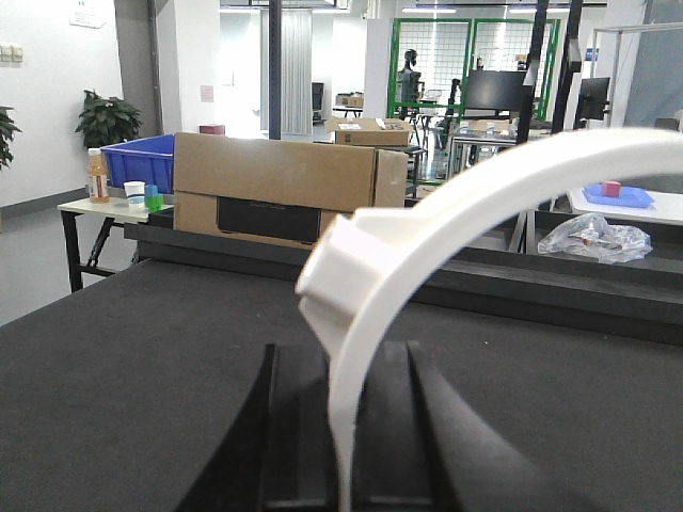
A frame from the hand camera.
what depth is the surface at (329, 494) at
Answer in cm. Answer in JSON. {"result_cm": 7.5}
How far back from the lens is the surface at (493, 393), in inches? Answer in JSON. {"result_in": 29.1}
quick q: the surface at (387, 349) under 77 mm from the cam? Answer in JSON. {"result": false}
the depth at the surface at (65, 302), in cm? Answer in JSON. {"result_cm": 99.1}
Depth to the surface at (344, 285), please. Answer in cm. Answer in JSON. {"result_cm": 8.7}
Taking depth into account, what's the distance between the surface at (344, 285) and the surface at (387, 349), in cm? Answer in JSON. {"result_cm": 2.7}
